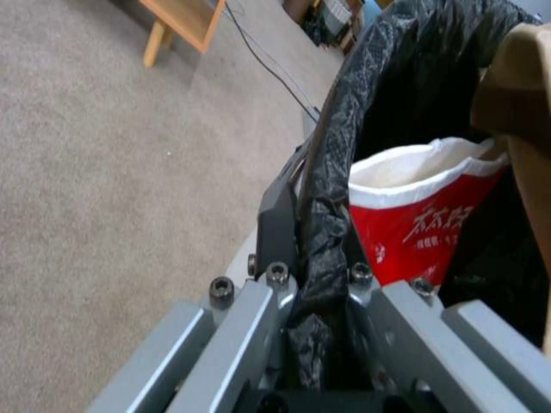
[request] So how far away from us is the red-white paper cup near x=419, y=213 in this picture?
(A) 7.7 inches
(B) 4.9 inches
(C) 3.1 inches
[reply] B
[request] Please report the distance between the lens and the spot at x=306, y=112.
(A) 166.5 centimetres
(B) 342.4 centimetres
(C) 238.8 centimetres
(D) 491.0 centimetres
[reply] A
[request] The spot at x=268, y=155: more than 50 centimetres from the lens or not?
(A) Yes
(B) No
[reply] A
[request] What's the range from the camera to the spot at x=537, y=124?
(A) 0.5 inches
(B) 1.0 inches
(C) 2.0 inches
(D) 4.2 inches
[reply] D
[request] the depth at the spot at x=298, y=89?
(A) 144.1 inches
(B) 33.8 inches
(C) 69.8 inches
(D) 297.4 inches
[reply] C
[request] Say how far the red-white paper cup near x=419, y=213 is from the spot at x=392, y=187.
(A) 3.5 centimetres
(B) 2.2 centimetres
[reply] B
